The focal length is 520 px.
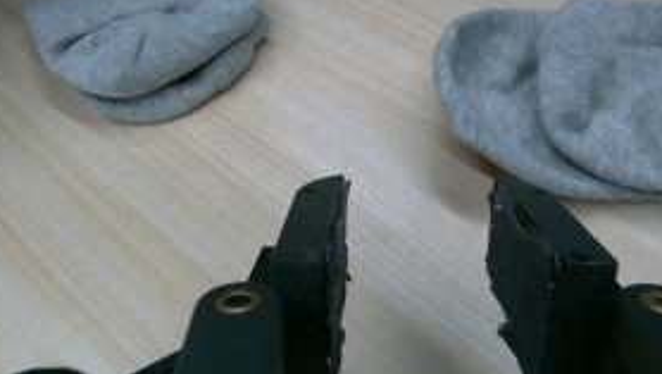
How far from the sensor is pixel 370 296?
13.8cm

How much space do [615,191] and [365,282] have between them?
0.243 ft

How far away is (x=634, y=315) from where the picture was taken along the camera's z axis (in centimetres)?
6.2

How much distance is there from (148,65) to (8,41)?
82 mm

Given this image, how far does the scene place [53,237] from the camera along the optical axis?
6.32 inches

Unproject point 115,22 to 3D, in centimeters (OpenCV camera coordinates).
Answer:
(-7.4, -5.7, 18.4)

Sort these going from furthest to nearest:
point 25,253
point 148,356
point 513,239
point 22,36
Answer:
point 22,36 > point 25,253 > point 148,356 > point 513,239

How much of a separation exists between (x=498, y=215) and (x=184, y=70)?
12.3cm

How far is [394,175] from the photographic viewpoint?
0.158 m

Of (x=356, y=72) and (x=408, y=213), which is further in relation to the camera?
(x=356, y=72)

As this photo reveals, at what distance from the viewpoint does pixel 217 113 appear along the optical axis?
179mm

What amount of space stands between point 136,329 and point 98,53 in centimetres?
8.9

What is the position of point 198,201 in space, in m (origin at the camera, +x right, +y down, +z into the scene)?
(-0.040, 0.004, 0.161)

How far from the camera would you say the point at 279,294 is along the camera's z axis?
0.073 metres

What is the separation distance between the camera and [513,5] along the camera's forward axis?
0.193 m

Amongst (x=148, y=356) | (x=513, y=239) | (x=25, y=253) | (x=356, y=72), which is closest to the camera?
(x=513, y=239)

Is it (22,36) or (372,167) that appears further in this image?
(22,36)

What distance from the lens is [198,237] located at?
155mm

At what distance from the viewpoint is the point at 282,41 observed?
195mm

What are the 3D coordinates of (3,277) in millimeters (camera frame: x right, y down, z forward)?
(-93, 26, 155)

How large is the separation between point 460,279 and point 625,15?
101mm

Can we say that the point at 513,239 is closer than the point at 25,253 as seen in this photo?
Yes
